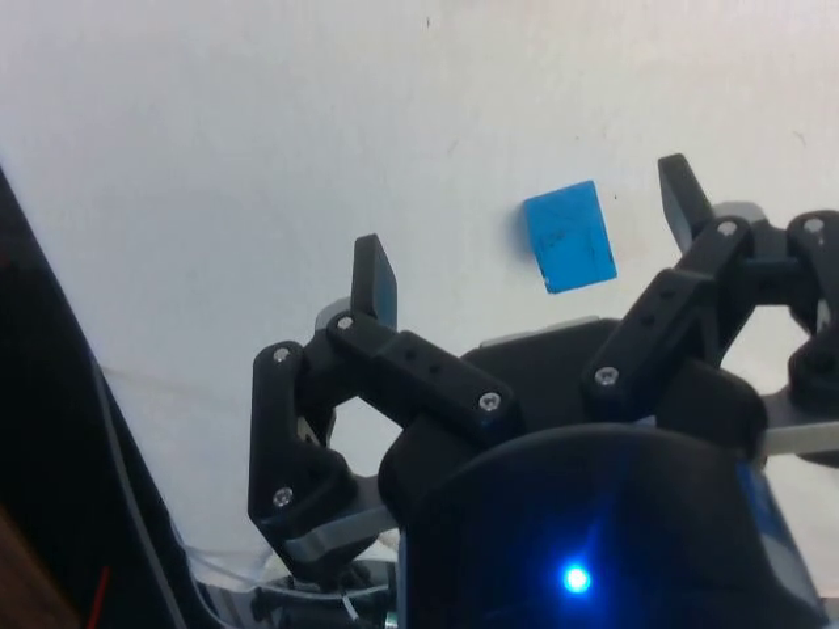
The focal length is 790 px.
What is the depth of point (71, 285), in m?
0.610
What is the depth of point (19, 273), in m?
1.630
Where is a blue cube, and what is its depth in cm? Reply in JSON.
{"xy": [569, 236], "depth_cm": 52.6}
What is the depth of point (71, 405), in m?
1.373
